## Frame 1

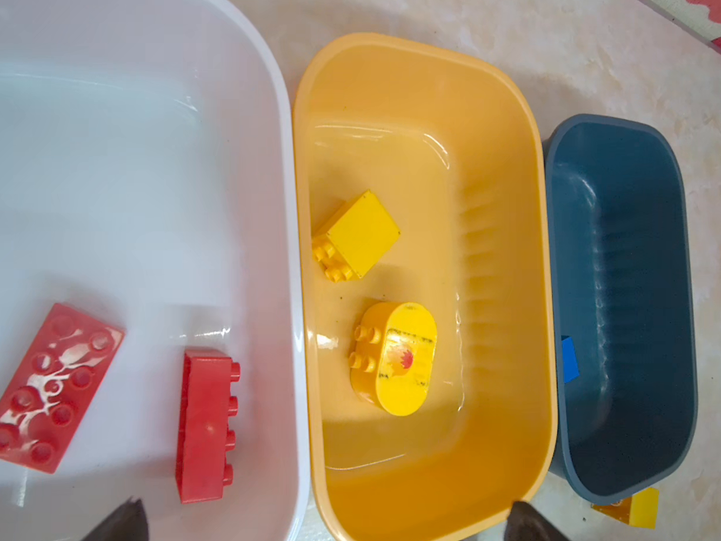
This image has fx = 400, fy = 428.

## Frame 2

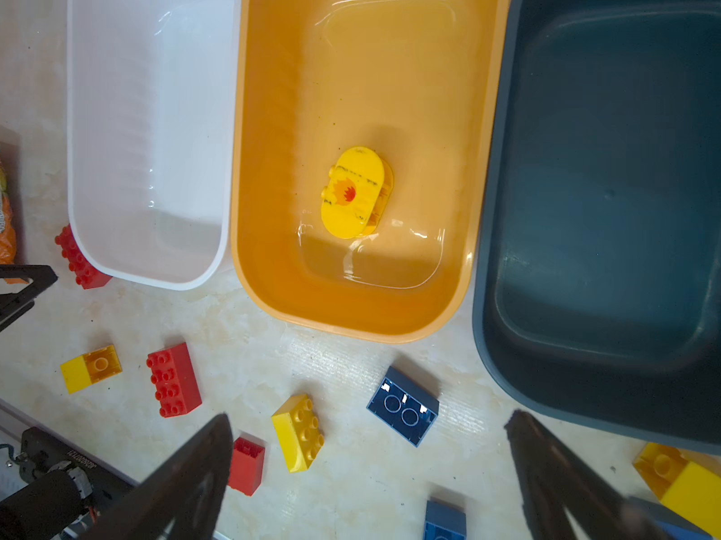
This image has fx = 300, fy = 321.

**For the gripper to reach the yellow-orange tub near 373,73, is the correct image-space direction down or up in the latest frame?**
up

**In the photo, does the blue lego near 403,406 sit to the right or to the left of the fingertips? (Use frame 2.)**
right

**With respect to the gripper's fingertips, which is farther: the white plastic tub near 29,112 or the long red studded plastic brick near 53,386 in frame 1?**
the white plastic tub

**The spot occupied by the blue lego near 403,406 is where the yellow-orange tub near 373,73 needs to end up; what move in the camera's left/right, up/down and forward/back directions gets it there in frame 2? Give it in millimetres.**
right by 24 mm, down by 246 mm, back by 1 mm

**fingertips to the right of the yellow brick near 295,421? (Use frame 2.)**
yes

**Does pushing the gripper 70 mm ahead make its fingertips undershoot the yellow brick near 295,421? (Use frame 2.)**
yes

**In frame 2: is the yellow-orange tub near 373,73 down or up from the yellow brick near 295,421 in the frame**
up

